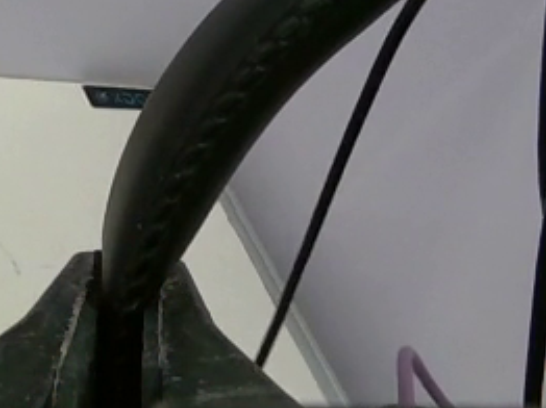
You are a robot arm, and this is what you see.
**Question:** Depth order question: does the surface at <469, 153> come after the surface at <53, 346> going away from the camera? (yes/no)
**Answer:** Yes.

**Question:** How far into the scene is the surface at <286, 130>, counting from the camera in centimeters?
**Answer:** 94.4 cm.

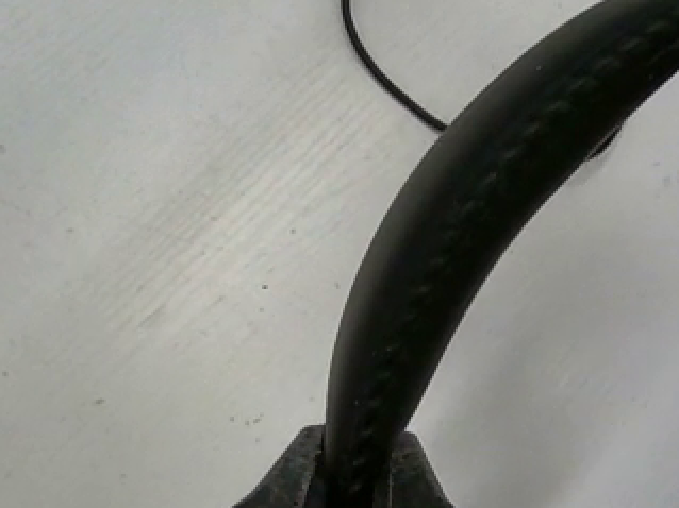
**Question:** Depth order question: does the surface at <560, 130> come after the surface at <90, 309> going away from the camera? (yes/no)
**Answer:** No.

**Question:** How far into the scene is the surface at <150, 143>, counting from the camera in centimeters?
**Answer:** 32.9 cm.

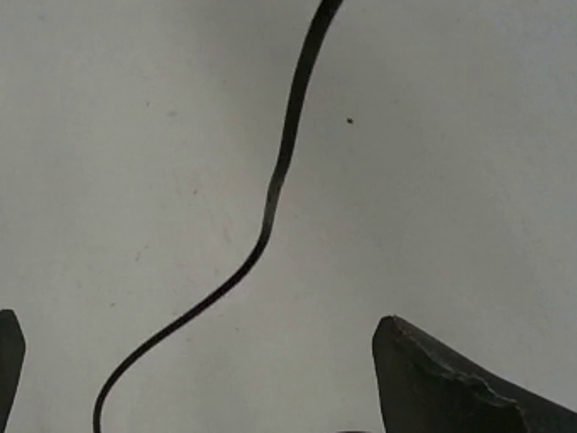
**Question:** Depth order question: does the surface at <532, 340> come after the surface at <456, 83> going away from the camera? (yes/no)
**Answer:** No.

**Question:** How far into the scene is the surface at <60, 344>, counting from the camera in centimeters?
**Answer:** 35.3 cm.

